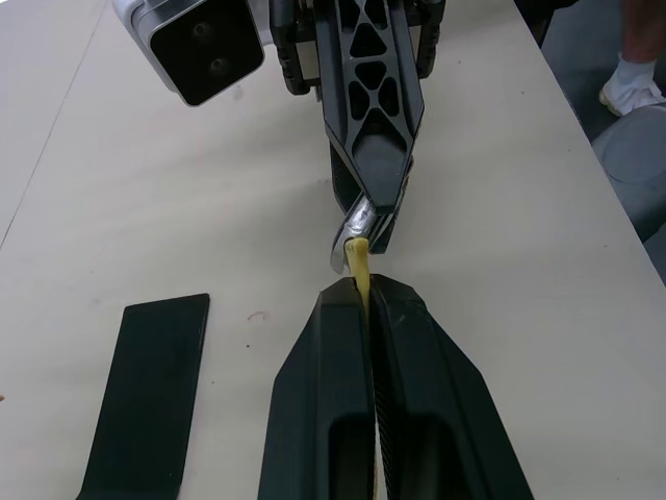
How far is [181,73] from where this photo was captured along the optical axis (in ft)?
0.504

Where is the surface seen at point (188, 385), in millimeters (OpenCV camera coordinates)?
(-72, 71, 210)

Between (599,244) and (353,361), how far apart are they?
0.560 ft

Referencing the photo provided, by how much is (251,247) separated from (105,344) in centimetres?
10.7

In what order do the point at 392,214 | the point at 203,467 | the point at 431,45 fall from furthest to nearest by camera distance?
the point at 203,467 → the point at 431,45 → the point at 392,214

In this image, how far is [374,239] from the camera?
0.389 feet

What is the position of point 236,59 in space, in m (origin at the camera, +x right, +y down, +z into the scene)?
(-0.036, -0.074, 0.161)

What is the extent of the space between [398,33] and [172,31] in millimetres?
78

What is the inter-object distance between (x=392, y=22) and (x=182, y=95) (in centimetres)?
8.7

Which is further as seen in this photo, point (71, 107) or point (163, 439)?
point (71, 107)

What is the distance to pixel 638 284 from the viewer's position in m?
0.169

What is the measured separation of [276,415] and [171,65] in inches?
5.37

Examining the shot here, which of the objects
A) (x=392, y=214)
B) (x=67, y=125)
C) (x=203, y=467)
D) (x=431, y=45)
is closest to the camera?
(x=392, y=214)

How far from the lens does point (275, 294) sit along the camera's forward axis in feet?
0.740

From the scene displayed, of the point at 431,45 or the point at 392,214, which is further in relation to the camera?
the point at 431,45

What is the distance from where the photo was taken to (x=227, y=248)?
25.4cm

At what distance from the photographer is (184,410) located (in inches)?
8.01

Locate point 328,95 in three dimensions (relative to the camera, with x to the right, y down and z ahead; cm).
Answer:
(0.0, -4.5, 12.0)

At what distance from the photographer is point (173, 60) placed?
148 mm

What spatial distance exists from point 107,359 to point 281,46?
20.4cm

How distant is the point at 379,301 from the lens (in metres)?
0.080

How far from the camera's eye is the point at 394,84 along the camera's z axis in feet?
0.380

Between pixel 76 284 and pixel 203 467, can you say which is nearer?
pixel 203 467
